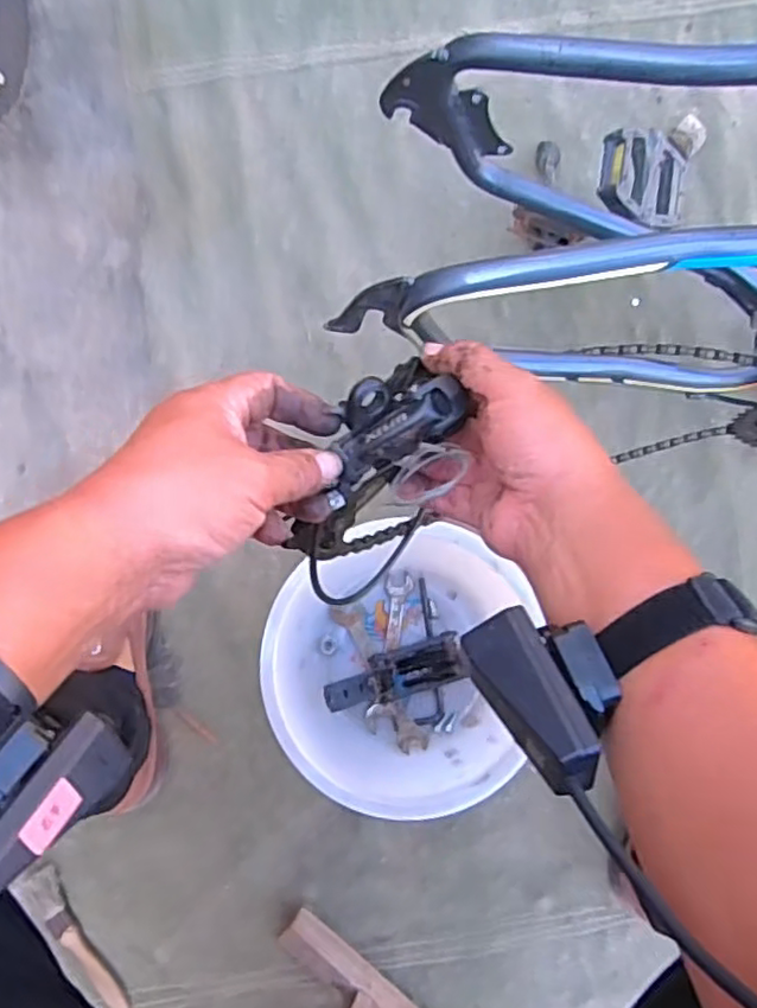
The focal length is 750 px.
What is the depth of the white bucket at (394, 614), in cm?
68.7
